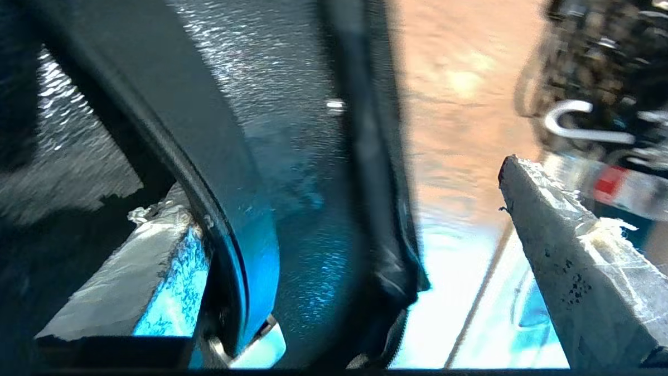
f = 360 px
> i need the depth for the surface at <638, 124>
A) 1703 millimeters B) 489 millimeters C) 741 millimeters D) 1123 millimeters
B
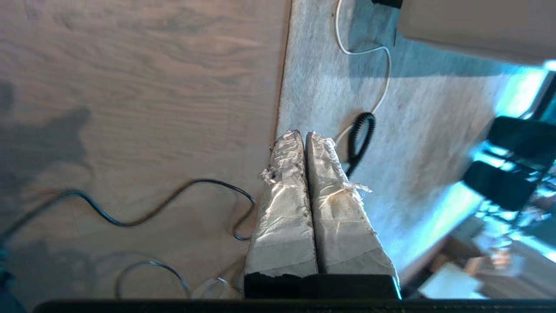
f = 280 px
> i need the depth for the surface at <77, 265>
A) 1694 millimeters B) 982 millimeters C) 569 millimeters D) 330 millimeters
C
